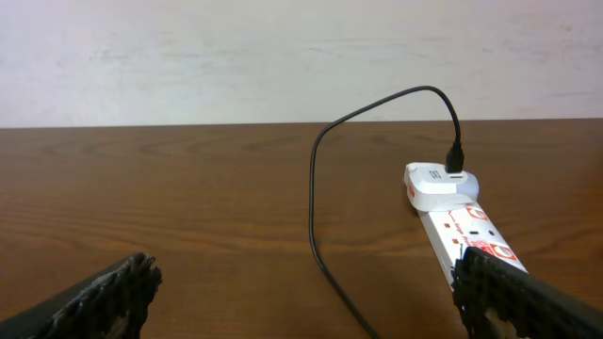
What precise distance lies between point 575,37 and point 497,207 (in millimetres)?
377

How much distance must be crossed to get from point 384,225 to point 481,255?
271mm

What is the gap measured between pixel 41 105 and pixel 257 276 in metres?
0.634

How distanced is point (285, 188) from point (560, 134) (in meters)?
0.460

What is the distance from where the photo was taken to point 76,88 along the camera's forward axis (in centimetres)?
59.8

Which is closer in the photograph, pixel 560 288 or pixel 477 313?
pixel 477 313

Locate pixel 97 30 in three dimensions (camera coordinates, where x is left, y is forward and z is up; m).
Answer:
(0.358, 0.538, 0.244)

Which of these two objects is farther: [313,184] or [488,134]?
[488,134]

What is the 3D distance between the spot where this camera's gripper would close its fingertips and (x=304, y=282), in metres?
0.205

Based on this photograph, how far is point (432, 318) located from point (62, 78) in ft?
2.386

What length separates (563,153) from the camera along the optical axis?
0.443 metres

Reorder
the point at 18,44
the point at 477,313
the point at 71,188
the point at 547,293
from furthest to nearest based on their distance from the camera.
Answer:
the point at 18,44, the point at 71,188, the point at 477,313, the point at 547,293

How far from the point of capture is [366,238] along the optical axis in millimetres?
330

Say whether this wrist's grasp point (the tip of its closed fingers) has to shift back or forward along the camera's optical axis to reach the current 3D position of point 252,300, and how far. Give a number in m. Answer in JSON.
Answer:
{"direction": "forward", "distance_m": 0.179}

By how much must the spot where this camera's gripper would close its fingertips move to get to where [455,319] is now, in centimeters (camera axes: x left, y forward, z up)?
(-12.8, 15.2, -8.9)

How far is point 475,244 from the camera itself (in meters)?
0.280

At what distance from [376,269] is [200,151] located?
368 mm

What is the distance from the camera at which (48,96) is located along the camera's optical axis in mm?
613

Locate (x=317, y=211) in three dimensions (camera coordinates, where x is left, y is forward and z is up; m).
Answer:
(-0.024, 0.374, -0.053)

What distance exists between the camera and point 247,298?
0.277 m

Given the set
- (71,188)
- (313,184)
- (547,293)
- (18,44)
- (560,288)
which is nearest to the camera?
(547,293)

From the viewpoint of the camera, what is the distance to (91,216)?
1.303ft

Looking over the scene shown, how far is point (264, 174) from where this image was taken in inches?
17.83

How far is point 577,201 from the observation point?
35.8 cm

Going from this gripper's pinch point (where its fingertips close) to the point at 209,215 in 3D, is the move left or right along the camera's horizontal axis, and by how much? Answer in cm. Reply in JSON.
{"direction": "left", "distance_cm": 11.1}

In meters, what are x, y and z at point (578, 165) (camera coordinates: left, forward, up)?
(-0.388, 0.419, 0.004)

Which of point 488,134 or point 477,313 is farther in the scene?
point 488,134
